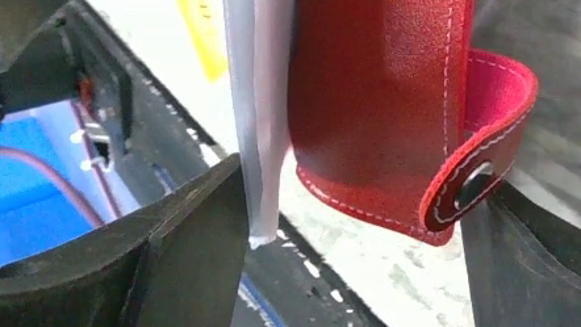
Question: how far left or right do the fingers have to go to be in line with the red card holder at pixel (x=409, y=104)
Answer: 0.013 metres right

